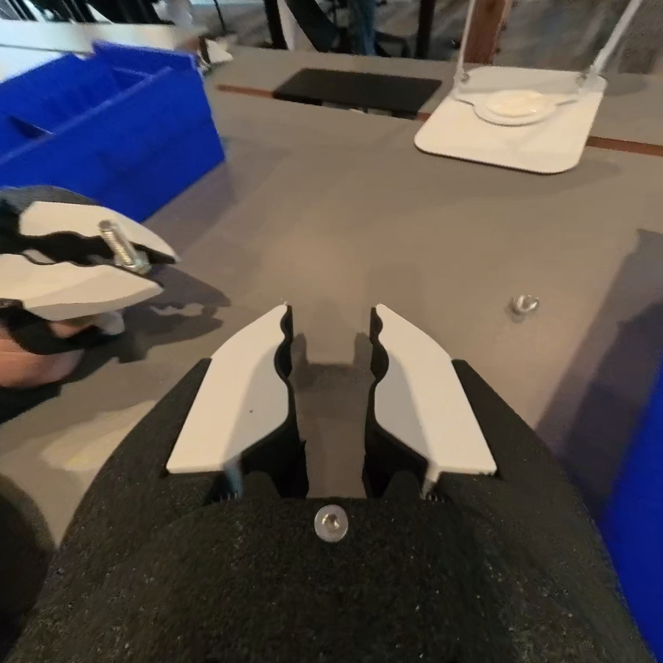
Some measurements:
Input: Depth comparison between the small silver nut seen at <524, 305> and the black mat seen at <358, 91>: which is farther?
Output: The black mat
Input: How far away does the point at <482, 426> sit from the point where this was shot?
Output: 6.9 cm
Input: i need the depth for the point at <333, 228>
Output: 28.0 cm
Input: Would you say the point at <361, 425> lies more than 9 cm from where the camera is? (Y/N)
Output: Y
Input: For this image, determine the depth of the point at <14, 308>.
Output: 12.8 cm
